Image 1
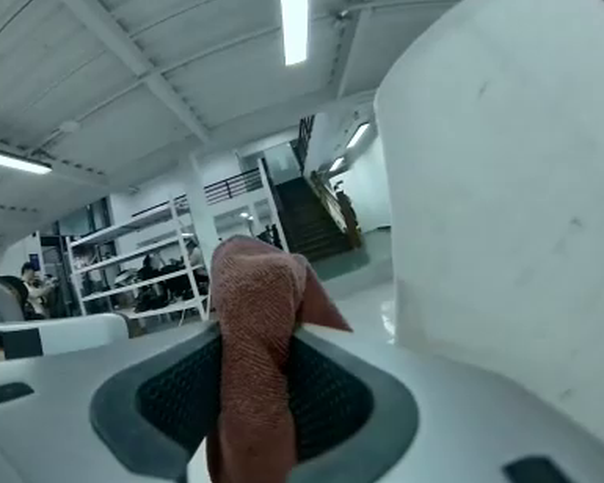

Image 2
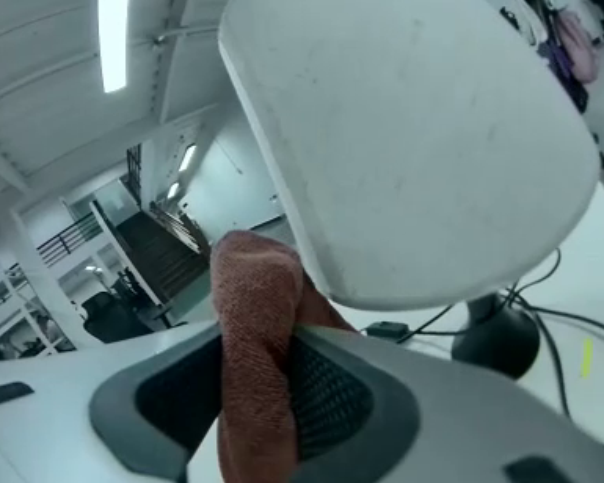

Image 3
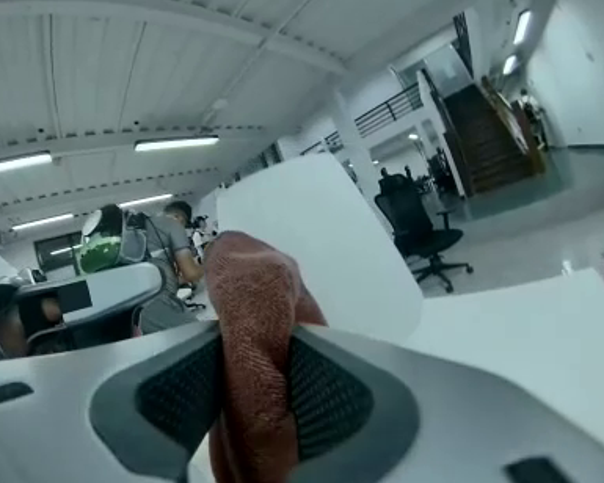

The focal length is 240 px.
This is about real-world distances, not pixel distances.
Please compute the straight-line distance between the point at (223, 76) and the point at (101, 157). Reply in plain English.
The straight-line distance between the point at (223, 76) and the point at (101, 157) is 2.29 m.

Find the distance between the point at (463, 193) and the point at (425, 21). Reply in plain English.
Measured in 3D, the distance from the point at (463, 193) to the point at (425, 21) is 3.15 m.

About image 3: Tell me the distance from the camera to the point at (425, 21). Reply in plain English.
Measured from the camera, the point at (425, 21) is 2.08 m away.

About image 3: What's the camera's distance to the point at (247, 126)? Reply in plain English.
The depth of the point at (247, 126) is 3.83 m.

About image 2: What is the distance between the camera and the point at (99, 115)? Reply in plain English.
The point at (99, 115) is at a depth of 1.89 m.

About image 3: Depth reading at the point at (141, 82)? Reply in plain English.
From the lens, the point at (141, 82) is about 1.76 m away.

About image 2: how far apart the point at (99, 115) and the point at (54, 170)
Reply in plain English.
From the point at (99, 115) to the point at (54, 170) it is 0.96 m.

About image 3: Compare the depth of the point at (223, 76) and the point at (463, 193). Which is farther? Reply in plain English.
Seen from the camera, of the point at (223, 76) and the point at (463, 193) the further one is the point at (463, 193).

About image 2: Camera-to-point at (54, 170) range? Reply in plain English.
The point at (54, 170) has a depth from the camera of 1.87 m.

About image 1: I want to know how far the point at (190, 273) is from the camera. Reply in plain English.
The distance between the lens and the point at (190, 273) is 2.63 m.

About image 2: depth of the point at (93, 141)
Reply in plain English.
In camera coordinates, the point at (93, 141) has a depth of 2.18 m.

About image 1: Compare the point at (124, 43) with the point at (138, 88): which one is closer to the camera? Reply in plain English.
Comparing the point at (124, 43) and the point at (138, 88), the smaller distance from the camera belongs to the point at (124, 43).

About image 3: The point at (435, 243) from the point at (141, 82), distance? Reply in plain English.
The vector from the point at (435, 243) to the point at (141, 82) has a length of 3.33 m.

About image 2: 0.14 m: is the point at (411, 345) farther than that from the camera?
Yes

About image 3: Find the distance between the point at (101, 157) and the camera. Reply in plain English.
The point at (101, 157) appears at a camera distance of 2.64 m.

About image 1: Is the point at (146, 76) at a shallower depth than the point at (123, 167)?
Yes

